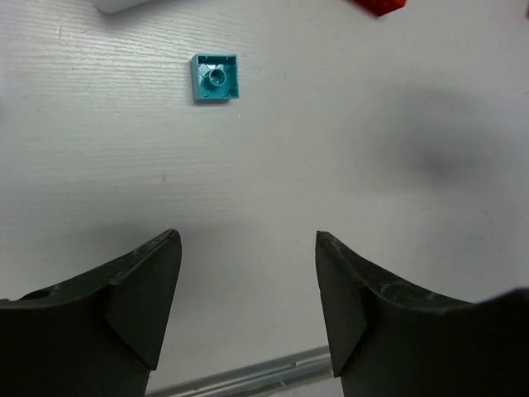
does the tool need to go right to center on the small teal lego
nope

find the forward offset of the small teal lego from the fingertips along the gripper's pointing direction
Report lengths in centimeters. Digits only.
15.1

